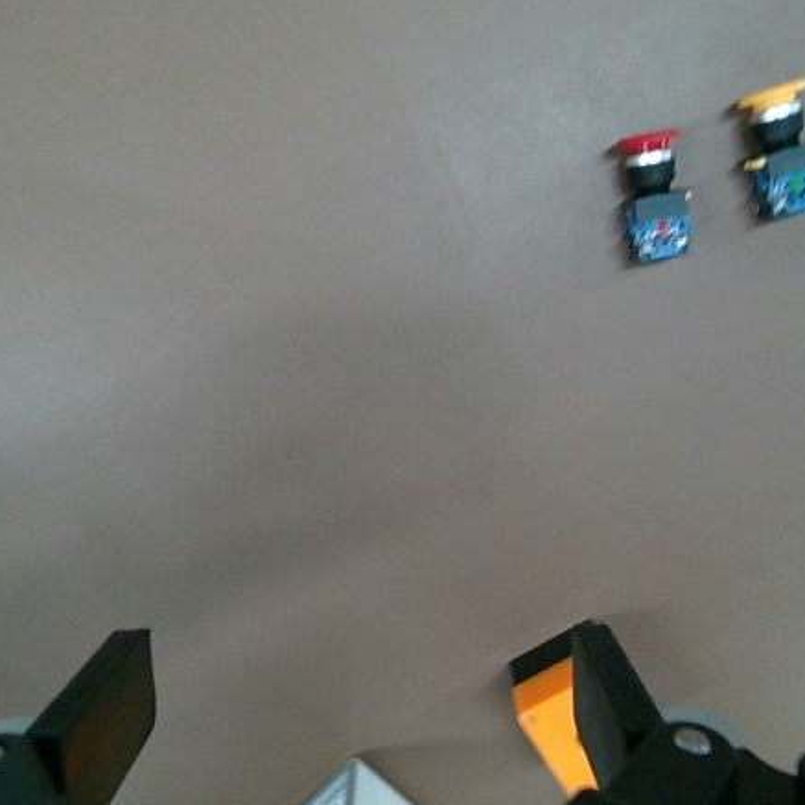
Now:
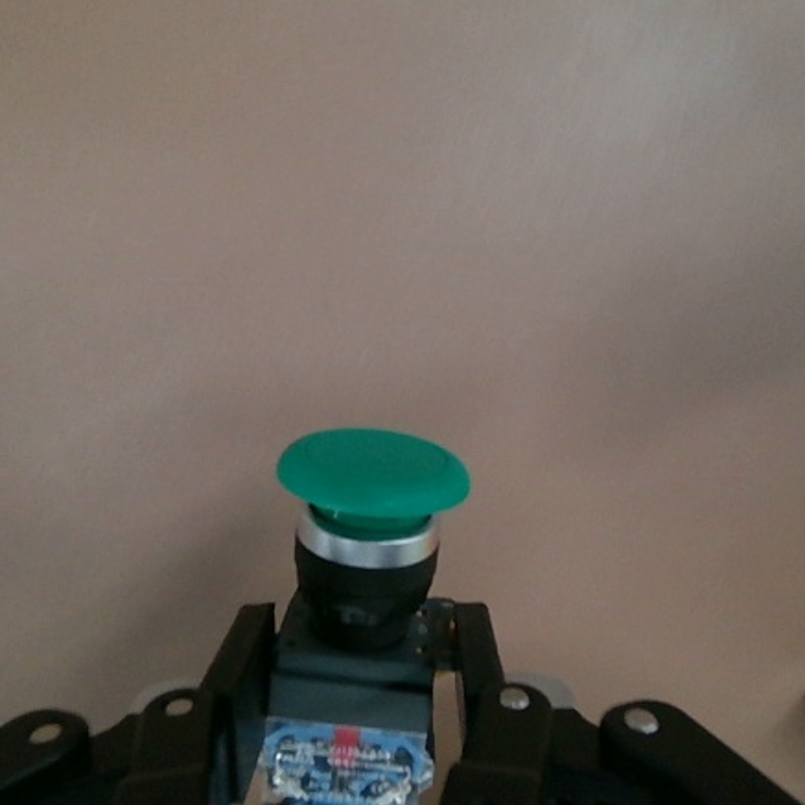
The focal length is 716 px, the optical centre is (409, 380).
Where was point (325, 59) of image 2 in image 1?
[226, 262]
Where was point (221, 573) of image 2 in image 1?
[147, 562]
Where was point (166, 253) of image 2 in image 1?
[124, 367]
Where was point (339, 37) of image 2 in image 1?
[236, 249]
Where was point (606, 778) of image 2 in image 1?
on the gripper
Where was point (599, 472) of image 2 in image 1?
[382, 522]
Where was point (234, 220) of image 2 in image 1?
[166, 352]
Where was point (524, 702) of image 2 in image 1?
on the gripper
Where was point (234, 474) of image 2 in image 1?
[158, 503]
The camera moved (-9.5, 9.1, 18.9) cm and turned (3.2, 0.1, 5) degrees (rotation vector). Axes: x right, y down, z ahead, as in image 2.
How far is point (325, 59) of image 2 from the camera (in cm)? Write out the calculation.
Same point in image 1: (226, 262)
Lens distortion: small
With the camera's turn undone = (226, 262) rotated by (-3.2, -0.1, -5) degrees = (218, 319)
Disparity in y = 319 - 59 = 260 px
Pixels from centre = 319 - 380 = -61 px
Depth = (focal length * move down - pixels from centre * move ahead) / disparity = (716 * 9.1 - (-61) * 18.9) / 260 = (6515.6 - (-1152.9)) / 260 = 7668.5 / 260 = 29.5 cm
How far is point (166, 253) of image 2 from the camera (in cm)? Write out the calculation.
Same point in image 1: (124, 367)
Lens distortion: small
With the camera's turn undone = (124, 367) rotated by (-3.2, -0.1, -5) degrees = (124, 432)
Disparity in y = 432 - 253 = 179 px
Pixels from centre = 432 - 380 = 52 px
Depth = (focal length * move down - pixels from centre * move ahead) / disparity = (716 * 9.1 - 52 * 18.9) / 179 = (6515.6 - 982.8) / 179 = 5532.8 / 179 = 30.9 cm
